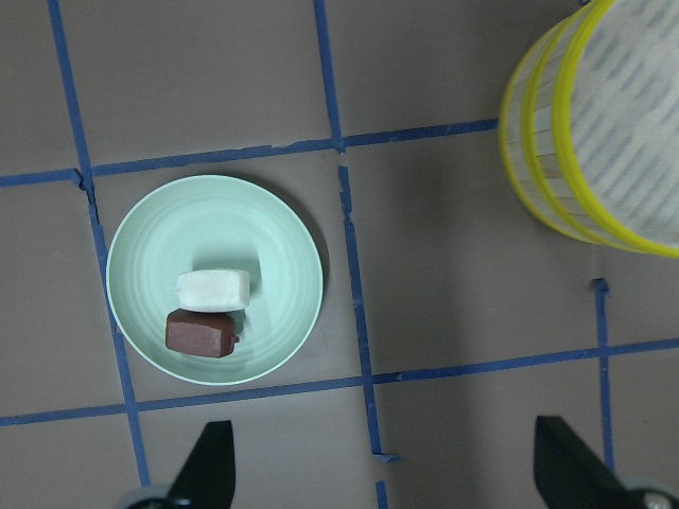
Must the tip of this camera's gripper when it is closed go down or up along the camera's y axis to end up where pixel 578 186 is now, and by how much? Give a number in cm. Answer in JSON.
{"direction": "up", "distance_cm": 10.8}

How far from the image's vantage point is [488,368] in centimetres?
50.1

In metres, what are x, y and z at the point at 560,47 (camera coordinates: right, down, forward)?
(0.162, -0.155, 0.364)

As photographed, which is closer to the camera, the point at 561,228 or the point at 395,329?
the point at 561,228

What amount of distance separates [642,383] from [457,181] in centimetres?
28.5

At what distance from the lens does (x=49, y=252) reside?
0.476 m

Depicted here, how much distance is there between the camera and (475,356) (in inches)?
19.64

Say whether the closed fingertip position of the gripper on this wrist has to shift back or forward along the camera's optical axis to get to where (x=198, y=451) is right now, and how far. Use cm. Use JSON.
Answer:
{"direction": "back", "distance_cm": 3.3}

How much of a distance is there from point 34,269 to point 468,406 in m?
0.453

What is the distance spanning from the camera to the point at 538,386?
50.4 centimetres

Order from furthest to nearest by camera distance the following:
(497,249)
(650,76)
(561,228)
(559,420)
(497,249) > (561,228) > (650,76) > (559,420)

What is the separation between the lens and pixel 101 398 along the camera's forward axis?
0.498 metres

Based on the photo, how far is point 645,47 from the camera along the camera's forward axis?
37.1cm

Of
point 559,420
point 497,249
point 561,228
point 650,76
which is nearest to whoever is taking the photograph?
point 559,420

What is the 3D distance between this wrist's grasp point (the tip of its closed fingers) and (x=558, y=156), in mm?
278

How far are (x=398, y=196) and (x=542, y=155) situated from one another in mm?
138

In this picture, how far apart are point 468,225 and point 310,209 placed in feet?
0.508

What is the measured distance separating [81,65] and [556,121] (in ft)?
1.361

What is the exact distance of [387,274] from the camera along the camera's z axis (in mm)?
485

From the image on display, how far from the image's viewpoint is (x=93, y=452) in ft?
1.661

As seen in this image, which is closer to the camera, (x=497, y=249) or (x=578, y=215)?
(x=578, y=215)

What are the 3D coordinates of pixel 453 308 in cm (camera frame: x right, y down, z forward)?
(11.1, 5.2, 49.1)

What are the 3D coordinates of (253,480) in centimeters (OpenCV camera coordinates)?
(-9.3, 23.5, 51.4)

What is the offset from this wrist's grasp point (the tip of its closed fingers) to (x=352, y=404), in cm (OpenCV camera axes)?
(-0.2, 9.4, 34.4)

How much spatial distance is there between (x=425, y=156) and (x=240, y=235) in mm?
194

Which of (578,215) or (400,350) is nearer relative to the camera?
(578,215)

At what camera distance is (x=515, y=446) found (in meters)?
0.513
